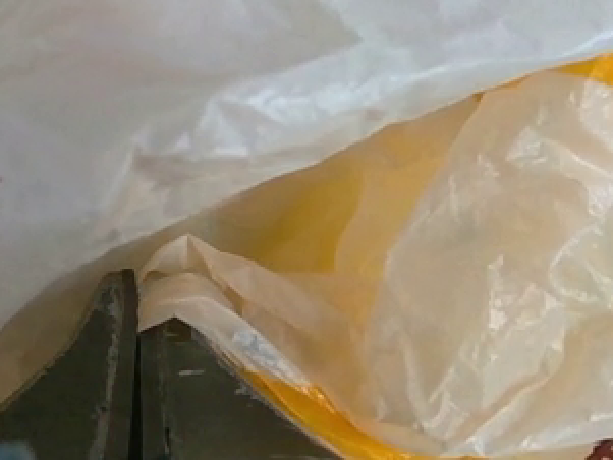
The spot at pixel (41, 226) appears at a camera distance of 9.4 cm.
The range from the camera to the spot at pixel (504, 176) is 15.3 cm.
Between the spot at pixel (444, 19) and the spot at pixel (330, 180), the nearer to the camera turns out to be the spot at pixel (444, 19).
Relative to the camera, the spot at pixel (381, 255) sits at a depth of 14.8 cm.
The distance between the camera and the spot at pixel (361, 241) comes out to 14.9 cm.
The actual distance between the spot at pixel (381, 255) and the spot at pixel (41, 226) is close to 6.7 cm.
